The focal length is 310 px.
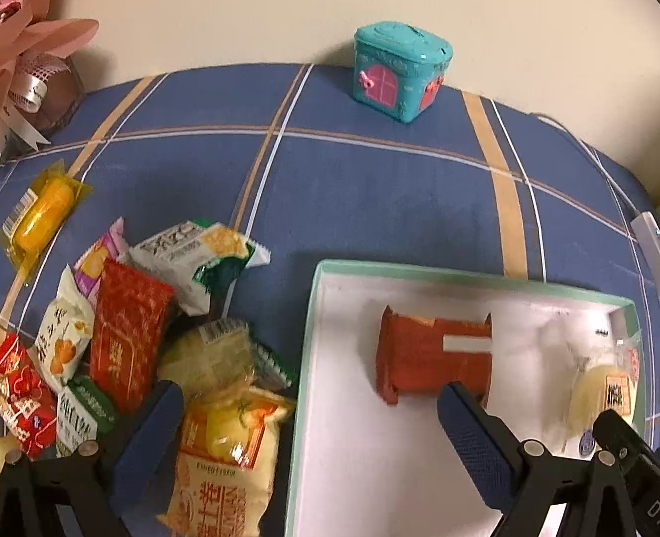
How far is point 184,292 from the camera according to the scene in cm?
14.0

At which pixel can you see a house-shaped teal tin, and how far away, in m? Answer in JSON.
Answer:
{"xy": [402, 73], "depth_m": 0.225}

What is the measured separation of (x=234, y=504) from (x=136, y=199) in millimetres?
236

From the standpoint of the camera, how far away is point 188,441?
0.384ft

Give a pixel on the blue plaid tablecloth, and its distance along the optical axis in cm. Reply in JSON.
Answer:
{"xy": [359, 193], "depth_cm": 22.4}

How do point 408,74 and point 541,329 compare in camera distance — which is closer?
point 541,329

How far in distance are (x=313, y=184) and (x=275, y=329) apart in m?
0.11

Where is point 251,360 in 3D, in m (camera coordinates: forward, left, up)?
(0.135, 0.037, -0.043)

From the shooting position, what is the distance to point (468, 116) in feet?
0.96

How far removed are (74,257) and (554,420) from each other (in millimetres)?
398

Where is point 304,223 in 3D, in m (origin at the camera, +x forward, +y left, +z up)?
(0.210, 0.017, 0.031)

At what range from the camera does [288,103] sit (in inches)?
10.85

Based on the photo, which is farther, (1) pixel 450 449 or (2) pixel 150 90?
(2) pixel 150 90

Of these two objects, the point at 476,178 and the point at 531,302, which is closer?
the point at 531,302

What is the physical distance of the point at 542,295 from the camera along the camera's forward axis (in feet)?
0.60

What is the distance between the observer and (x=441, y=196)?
22.9cm

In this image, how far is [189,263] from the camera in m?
0.15

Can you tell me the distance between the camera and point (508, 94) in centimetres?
31.0

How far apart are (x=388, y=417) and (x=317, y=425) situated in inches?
1.61
